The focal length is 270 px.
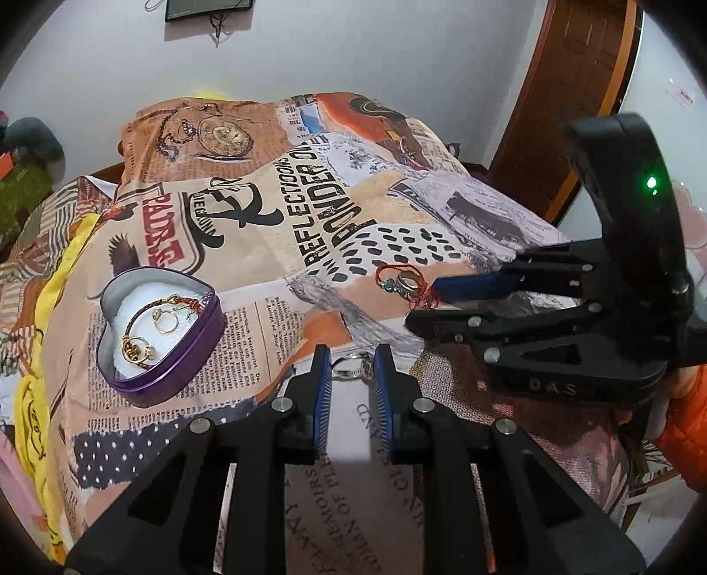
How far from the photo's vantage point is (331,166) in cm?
35.2

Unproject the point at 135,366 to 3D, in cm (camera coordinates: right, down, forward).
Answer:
(-13.9, 5.1, 12.5)

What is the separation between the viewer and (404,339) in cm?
15.8

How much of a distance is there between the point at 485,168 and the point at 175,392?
2.48 metres

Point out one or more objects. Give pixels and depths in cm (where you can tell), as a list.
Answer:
- brown braided bracelet [133, 319]
- purple heart-shaped tin [146, 381]: 11.9 cm
- silver ring [351, 368]
- orange sleeve [689, 425]
- bedspread [274, 212]: 26.5 cm
- red cord bracelet [400, 283]

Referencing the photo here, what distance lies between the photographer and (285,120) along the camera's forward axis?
617 millimetres

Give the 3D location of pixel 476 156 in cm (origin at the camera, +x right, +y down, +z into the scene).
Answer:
(102.6, -108.5, 194.0)

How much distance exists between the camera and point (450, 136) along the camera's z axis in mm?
1702

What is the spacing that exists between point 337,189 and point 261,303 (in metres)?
0.17

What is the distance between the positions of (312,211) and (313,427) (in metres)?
0.24

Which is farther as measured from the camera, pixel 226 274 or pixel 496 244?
pixel 496 244

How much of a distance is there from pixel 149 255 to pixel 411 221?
0.837ft

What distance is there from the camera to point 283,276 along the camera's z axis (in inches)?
8.88

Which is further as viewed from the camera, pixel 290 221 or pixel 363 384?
pixel 290 221

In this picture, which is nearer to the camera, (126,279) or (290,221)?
(126,279)

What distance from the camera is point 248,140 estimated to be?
0.50 metres

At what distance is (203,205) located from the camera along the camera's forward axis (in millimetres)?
257

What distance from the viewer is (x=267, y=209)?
265 millimetres
